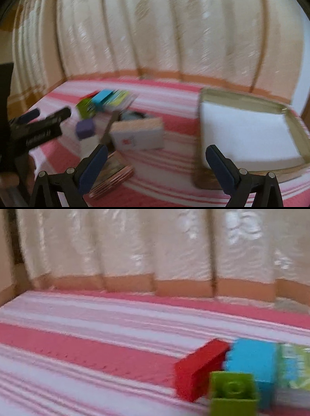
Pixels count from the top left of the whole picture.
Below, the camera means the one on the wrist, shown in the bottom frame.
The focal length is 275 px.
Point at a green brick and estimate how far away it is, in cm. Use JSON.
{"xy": [232, 404], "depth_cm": 17.7}
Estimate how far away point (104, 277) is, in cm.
44.9
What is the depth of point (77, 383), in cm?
25.4
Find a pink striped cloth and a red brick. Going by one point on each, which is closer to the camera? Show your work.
Pink striped cloth: at (63, 368), depth: about 27.4 cm
Red brick: at (200, 368), depth: about 21.9 cm
Comparison: 21.9 < 27.4
Closer to the camera: red brick
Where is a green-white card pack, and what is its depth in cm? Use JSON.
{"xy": [303, 379], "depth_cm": 21.8}
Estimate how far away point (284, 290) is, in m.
0.406
